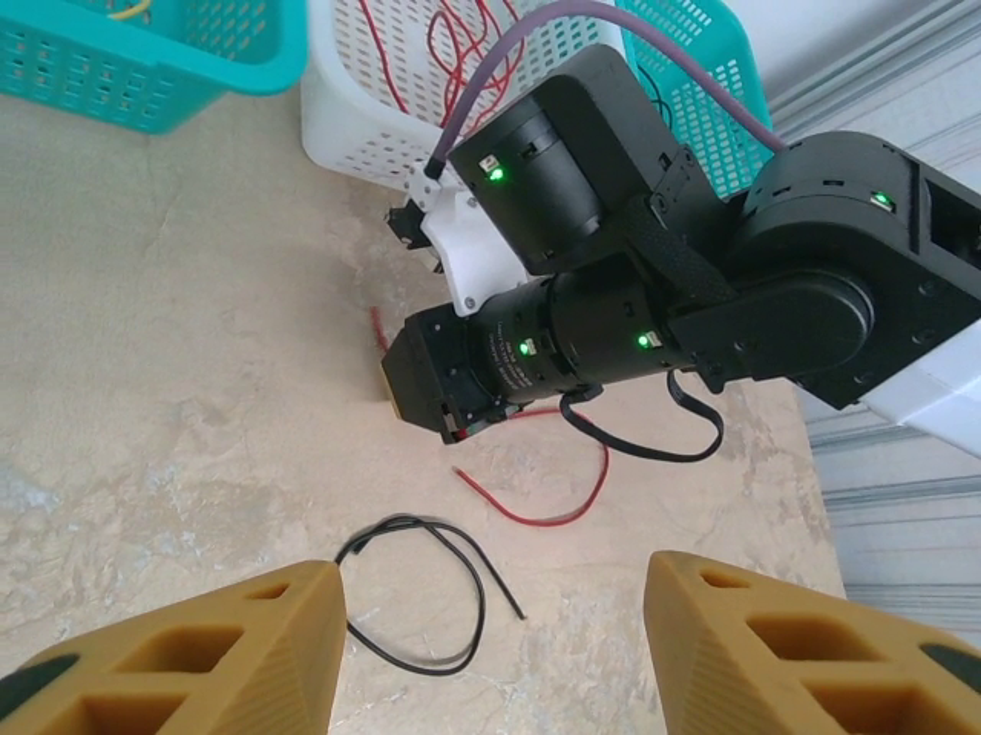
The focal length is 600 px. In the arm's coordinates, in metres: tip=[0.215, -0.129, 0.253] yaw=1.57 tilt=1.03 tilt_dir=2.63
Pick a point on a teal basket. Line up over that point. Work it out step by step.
Teal basket: at (72, 72)
Where the gripper would land: (149, 596)
Offset right in the picture ~ -0.084 m
Offset up in the picture ~ 0.209 m
Picture right, in the arm's axes = (cos(yaw), sin(yaw)) = (cos(1.57), sin(1.57)) = (0.001, 1.000)
Picture up, in the arm's axes = (-sin(yaw), cos(yaw)) = (-1.000, 0.001)
Move = offset right * picture right + offset up * picture up = -0.084 * (0.001, 1.000) + 0.209 * (-1.000, 0.001) = (-0.209, -0.084) m
Goal = tip + move = (0.215, -0.129) + (-0.209, -0.084) = (0.006, -0.213) m
Distance to move = sqrt((-0.209)**2 + (-0.084)**2) = 0.225 m
Lined up before the move (within 0.02 m)? 0.225 >= 0.02, so no
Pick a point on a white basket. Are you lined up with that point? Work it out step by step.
White basket: at (359, 137)
Where the gripper would land: (149, 596)
Offset right in the picture ~ 0.043 m
Offset up in the picture ~ 0.237 m
Picture right, in the arm's axes = (cos(yaw), sin(yaw)) = (cos(1.57), sin(1.57)) = (0.001, 1.000)
Picture up, in the arm's axes = (-sin(yaw), cos(yaw)) = (-1.000, 0.001)
Move = offset right * picture right + offset up * picture up = 0.043 * (0.001, 1.000) + 0.237 * (-1.000, 0.001) = (-0.237, 0.043) m
Goal = tip + move = (0.215, -0.129) + (-0.237, 0.043) = (-0.022, -0.086) m
Distance to move = sqrt((-0.237)**2 + 0.043**2) = 0.241 m
Lined up (within 0.02 m)? 0.241 >= 0.02, so no
